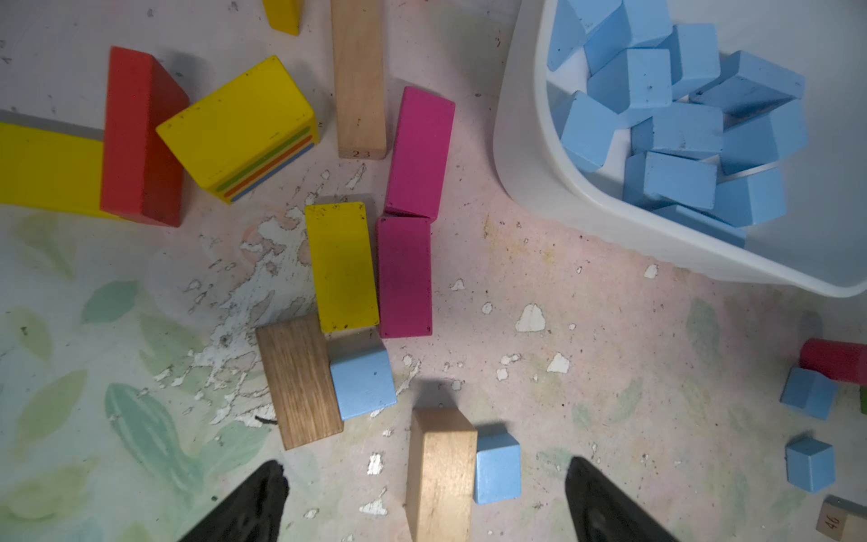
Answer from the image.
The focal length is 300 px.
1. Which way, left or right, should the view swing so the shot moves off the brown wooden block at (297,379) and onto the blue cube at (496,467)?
Right.
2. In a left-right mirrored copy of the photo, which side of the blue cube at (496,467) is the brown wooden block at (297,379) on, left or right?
Right.
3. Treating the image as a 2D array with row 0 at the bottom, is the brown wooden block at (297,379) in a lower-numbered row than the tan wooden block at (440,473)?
No.
